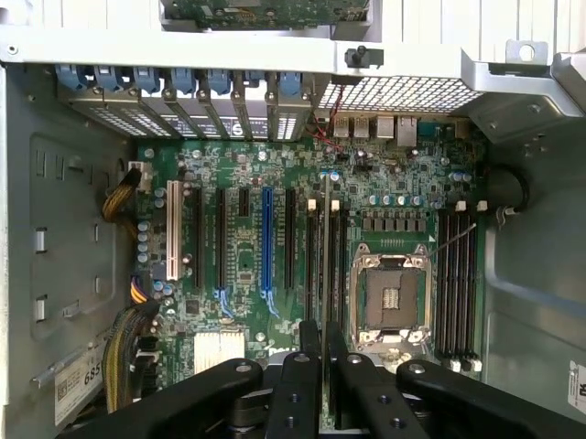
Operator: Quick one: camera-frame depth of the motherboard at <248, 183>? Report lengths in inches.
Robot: It's about 12.9 inches away.
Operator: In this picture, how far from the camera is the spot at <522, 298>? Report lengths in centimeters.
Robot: It's about 29.4 centimeters away.
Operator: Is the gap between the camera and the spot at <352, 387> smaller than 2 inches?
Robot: no
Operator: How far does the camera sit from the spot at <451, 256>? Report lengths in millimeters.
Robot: Approximately 336 millimeters.
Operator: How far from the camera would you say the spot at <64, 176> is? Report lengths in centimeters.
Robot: Estimated at 22.2 centimeters.
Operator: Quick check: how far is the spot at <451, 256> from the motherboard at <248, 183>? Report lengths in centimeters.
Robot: 20.1 centimeters or so.
